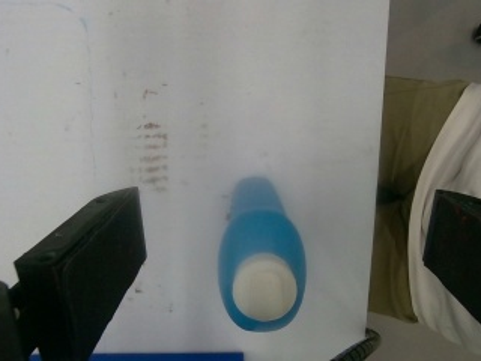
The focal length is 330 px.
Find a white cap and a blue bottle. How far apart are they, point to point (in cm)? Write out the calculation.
White cap: at (265, 285), depth ~ 15.6 cm
Blue bottle: at (260, 257), depth ~ 16.0 cm
Offset in the image plane ~ 1.2 cm
Depth offset = 16.0 - 15.6 = 0.4 cm
Total distance = sqrt(offset in the image plane**2 + depth offset**2) = sqrt(1.2**2 + 0.4**2) = 1.3 cm
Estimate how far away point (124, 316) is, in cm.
35.7
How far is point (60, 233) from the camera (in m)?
0.07
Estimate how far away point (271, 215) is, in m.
0.19
